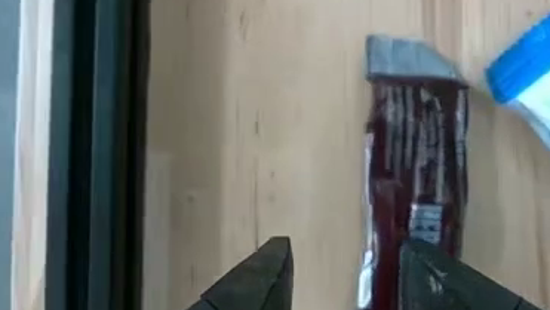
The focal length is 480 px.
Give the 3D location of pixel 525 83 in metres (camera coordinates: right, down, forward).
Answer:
(0.066, -0.019, 0.122)

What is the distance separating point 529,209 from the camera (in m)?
0.13

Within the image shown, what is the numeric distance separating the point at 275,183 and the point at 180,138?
0.03 meters

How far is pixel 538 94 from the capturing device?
121 mm

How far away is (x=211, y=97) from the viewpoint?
0.15 metres

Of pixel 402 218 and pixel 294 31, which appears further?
pixel 294 31

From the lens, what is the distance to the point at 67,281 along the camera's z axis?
133mm

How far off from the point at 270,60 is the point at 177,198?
51 mm

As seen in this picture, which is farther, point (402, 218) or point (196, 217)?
point (196, 217)

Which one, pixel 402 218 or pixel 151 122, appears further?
pixel 151 122

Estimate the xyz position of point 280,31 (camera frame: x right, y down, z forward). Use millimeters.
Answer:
(2, -37, 148)

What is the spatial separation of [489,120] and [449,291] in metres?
0.08

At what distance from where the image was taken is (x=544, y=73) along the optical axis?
0.12m

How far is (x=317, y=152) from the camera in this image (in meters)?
0.14

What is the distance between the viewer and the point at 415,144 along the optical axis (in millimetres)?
127

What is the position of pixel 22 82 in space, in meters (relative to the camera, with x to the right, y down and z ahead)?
(-0.081, -0.023, 0.161)

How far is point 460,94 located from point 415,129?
17 millimetres

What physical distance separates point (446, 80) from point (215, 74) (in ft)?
0.22

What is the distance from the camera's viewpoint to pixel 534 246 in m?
0.13

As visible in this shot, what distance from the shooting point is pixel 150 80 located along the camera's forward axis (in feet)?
0.50

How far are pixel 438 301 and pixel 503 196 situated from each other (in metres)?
0.07
